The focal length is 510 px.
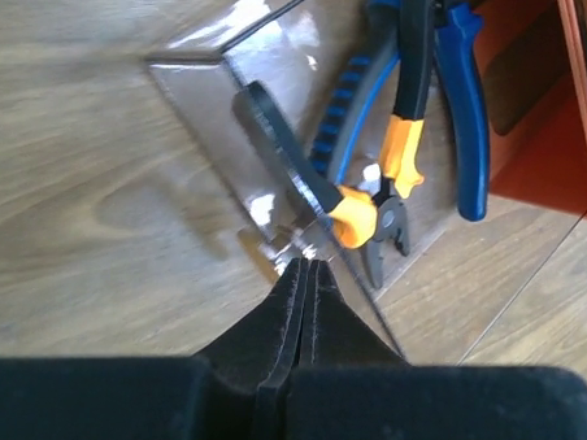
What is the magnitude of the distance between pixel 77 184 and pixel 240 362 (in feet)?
0.398

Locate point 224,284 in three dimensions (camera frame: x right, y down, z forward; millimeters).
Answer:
(-28, 27, 214)

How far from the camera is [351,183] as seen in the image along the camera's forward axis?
221 mm

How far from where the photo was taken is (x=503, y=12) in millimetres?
259

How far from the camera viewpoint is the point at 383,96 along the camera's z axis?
232 millimetres

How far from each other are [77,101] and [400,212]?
0.446 feet

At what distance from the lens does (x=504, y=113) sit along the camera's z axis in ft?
0.910

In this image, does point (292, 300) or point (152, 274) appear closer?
point (292, 300)

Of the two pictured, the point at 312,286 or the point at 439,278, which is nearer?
the point at 312,286

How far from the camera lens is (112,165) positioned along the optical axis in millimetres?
178

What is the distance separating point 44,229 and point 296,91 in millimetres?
106

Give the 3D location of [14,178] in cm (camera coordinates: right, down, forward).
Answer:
(-8.7, -1.3, 16.4)

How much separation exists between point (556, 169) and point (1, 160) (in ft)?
0.821

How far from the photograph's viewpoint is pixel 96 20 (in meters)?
0.164

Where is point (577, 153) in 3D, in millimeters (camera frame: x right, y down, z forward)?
(152, -35, 259)

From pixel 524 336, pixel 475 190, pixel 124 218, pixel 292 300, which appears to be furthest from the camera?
pixel 524 336

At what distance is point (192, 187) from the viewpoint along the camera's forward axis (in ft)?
0.643

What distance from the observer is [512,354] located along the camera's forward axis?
0.355m

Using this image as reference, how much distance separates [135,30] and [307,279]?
0.351 ft

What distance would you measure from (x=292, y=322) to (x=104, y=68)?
0.387ft

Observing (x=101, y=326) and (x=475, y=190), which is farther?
(x=475, y=190)

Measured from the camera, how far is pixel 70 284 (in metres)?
0.181

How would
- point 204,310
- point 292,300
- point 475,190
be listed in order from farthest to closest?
point 475,190 > point 204,310 > point 292,300
